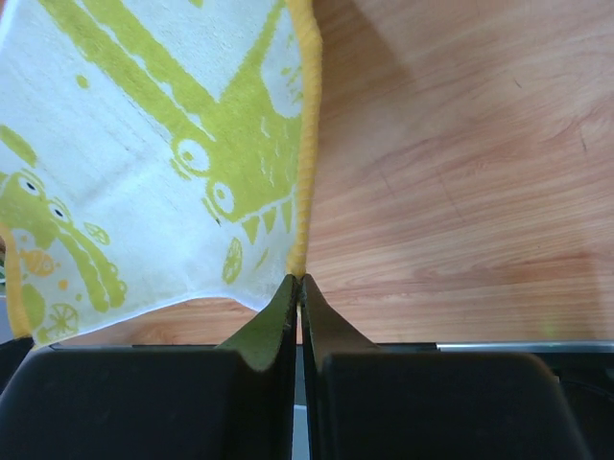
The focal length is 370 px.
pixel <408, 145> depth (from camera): 19.2 centimetres
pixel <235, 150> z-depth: 23.7 centimetres
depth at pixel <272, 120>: 20.8 centimetres
